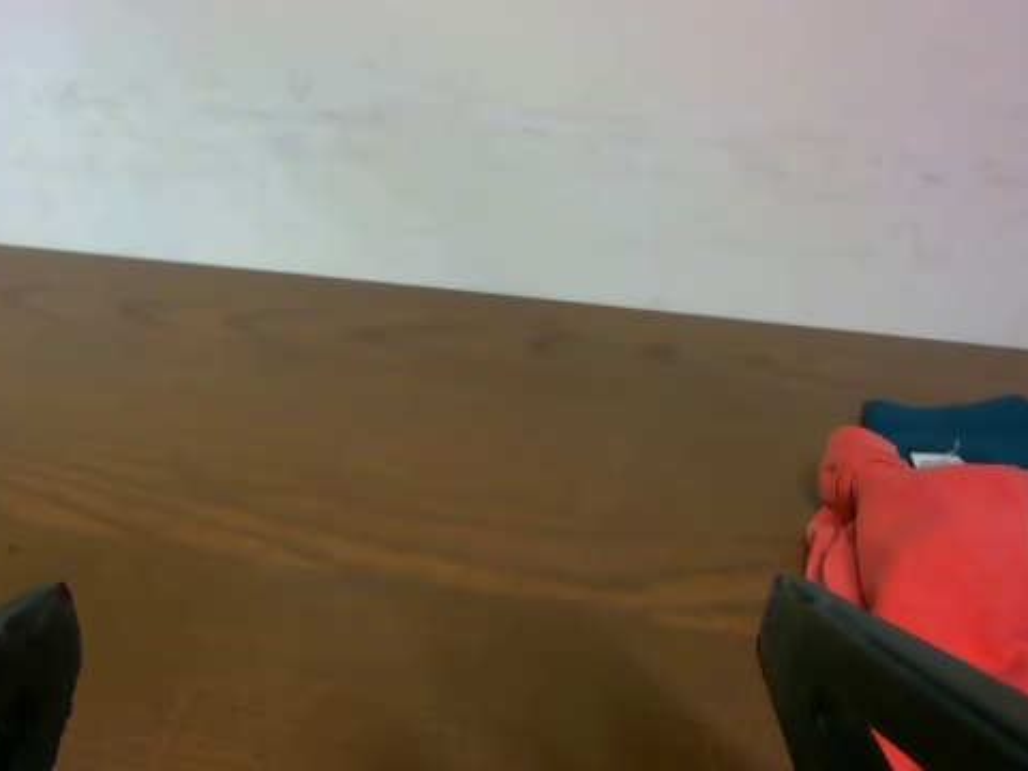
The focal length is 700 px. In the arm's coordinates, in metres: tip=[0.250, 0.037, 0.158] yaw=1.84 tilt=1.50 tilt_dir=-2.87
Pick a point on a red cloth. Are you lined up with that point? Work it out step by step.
Red cloth: at (960, 547)
Spot straight below the gripper: below the picture
Error right in the picture ≈ 0.220 m
Error up in the picture ≈ 0.147 m
Picture right, in the arm's axes = (cos(yaw), sin(yaw)) = (cos(1.84), sin(1.84)) = (-0.266, 0.964)
Picture up, in the arm's axes = (-sin(yaw), cos(yaw)) = (-0.964, -0.266)
Move = error right · picture right + error up · picture up = 0.220 · (-0.266, 0.964) + 0.147 · (-0.964, -0.266) = (-0.200, 0.173) m
New position = tip + move = (0.250, 0.037) + (-0.200, 0.173) = (0.050, 0.210) m
Length of the move = √((-0.200)² + 0.173²) = 0.264 m
Lined up (within 0.02 m)? 0.264 ≥ 0.02, so no
